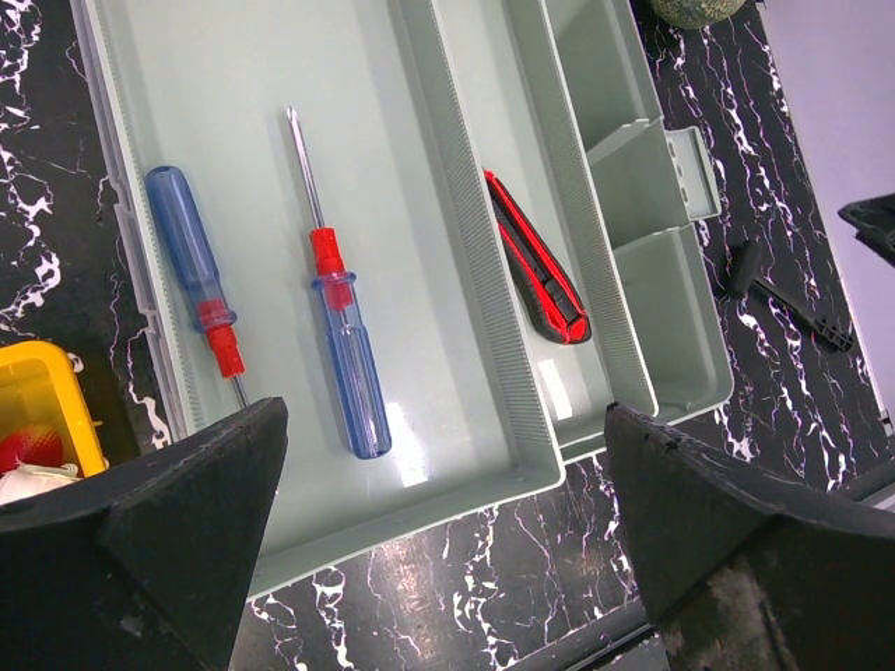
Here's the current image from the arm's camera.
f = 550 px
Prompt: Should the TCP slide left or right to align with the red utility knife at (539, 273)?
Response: Right.

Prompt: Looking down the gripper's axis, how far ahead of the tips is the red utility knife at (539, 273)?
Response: 21.1cm.

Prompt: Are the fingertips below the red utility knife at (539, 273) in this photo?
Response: Yes.

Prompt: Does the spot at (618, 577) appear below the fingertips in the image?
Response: Yes.

